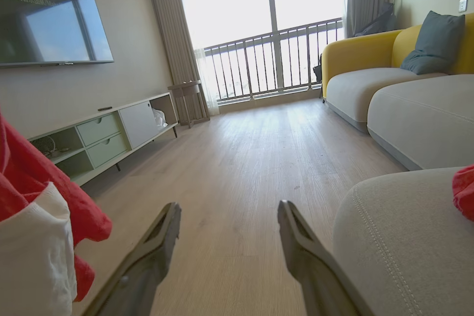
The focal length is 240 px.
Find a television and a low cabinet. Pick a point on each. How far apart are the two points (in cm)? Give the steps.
Television: at (40, 32), depth ≈ 157.7 cm
Low cabinet: at (109, 135), depth ≈ 176.1 cm
Offset in the image plane ≈ 78.1 cm
Depth offset = 176.1 - 157.7 = 18.4 cm
Distance = √(offset in the image plane² + depth offset²) = √(78.1² + 18.4²) = 80.2 cm
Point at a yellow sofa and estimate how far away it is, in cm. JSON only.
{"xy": [379, 57], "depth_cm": 227.4}
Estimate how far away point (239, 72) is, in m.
3.64
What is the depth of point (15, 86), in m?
1.48
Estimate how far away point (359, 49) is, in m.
2.33
